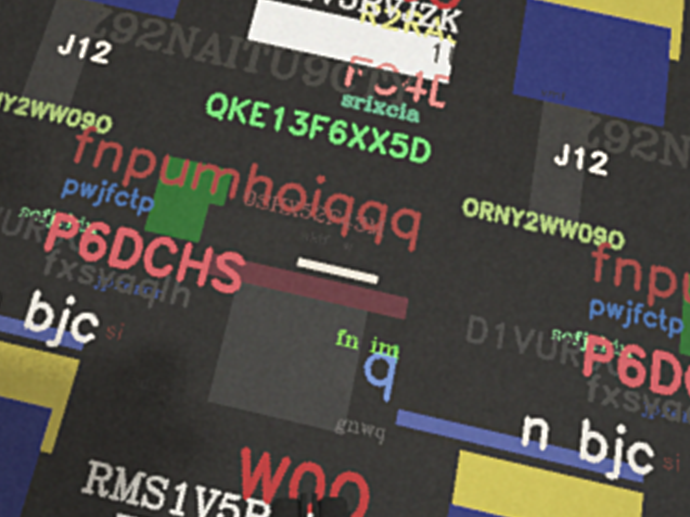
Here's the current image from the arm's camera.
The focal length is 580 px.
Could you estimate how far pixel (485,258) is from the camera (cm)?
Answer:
Estimated at 25.4 cm.
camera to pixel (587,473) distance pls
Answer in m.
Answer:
Approximately 0.243 m.
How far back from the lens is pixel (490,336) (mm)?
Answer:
248 mm or so.
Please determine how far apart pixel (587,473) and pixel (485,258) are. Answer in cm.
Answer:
That's roughly 9.3 cm.
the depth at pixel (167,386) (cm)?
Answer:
Close to 22.8 cm.
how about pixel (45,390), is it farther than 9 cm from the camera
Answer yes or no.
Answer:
Yes.
